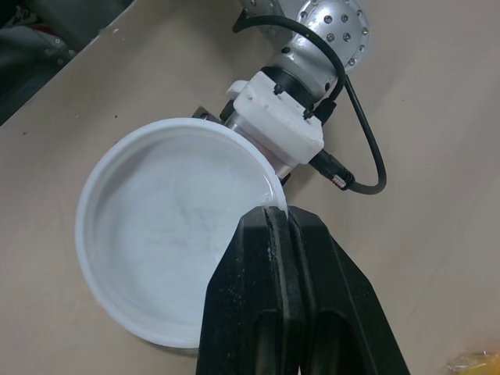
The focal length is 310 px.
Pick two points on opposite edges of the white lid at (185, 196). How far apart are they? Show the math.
Physical size: about 6.4 cm
Endpoints: (110, 315), (228, 129)
Size in the image = sqrt((228 - 110)^2 + (315 - 129)^2) = 220 px
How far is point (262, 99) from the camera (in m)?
0.133
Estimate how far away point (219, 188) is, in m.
0.105
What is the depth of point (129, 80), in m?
0.226
